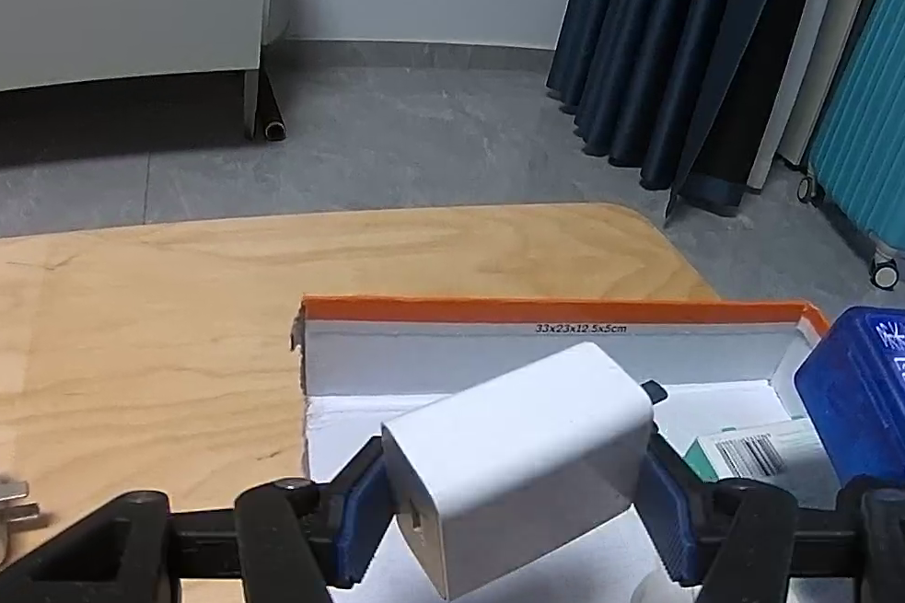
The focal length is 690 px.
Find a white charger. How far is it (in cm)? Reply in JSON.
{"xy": [507, 469], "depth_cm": 11.2}
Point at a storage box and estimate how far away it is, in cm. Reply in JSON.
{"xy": [900, 399], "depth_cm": 14.8}
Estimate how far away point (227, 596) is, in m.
0.186
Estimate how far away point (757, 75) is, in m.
1.085
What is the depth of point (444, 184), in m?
1.147
